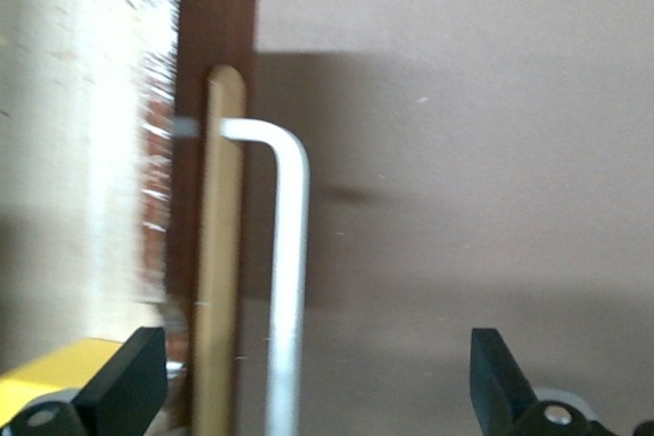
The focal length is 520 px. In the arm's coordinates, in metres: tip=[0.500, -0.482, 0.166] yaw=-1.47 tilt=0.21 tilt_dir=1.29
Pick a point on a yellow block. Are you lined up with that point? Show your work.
Yellow block: at (47, 380)
Spot straight below the gripper: (388, 242)
Error right in the image ≈ -0.112 m
Error up in the image ≈ -0.025 m
Image right, in the arm's axes = (cos(yaw), sin(yaw)) = (cos(-1.47), sin(-1.47)) = (0.101, -0.995)
Image up, in the arm's axes = (-sin(yaw), cos(yaw)) = (0.995, 0.101)
Move = error right * image right + error up * image up = -0.112 * (0.101, -0.995) + (-0.025) * (0.995, 0.101) = (-0.036, 0.109) m
Goal = tip + move = (0.500, -0.482) + (-0.036, 0.109) = (0.464, -0.373) m
Length of the move = sqrt((-0.036)^2 + 0.109^2) = 0.115 m
Lined up (within 0.02 m)? 0.115 >= 0.02, so no
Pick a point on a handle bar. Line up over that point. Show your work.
Handle bar: at (282, 278)
Spot straight below the gripper: (388, 242)
Error right in the image ≈ -0.022 m
Error up in the image ≈ 0.013 m, ignoring height (the point only appears below the landing spot because of the viewpoint)
Image right, in the arm's axes = (cos(yaw), sin(yaw)) = (cos(-1.47), sin(-1.47)) = (0.101, -0.995)
Image up, in the arm's axes = (-sin(yaw), cos(yaw)) = (0.995, 0.101)
Move = error right * image right + error up * image up = -0.022 * (0.101, -0.995) + 0.013 * (0.995, 0.101) = (0.011, 0.023) m
Goal = tip + move = (0.500, -0.482) + (0.011, 0.023) = (0.511, -0.459) m
Length of the move = sqrt(0.011^2 + 0.023^2) = 0.025 m
Lined up to begin with (within 0.02 m)? 0.025 >= 0.02, so no
